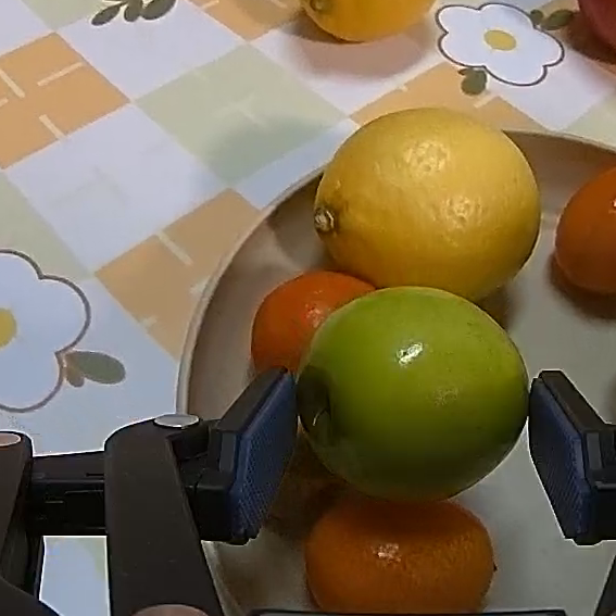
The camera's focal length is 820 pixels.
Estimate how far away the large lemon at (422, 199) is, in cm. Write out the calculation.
True size ≈ 6.1 cm
Edge pixels: (316, 185), (541, 215)
Size in pixels = √((541 - 316)² + (215 - 185)²) = 227 px
Distance from the camera = focal length · true size / size in pixels = 820 · 6.1 / 227 = 22.0 cm
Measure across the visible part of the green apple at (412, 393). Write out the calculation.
True size ≈ 4.0 cm
Edge pixels: (412, 287), (412, 500)
Size in pixels = 500 - 287 = 213 px
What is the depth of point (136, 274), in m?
0.23
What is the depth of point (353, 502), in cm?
16.8
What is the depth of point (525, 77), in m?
0.33
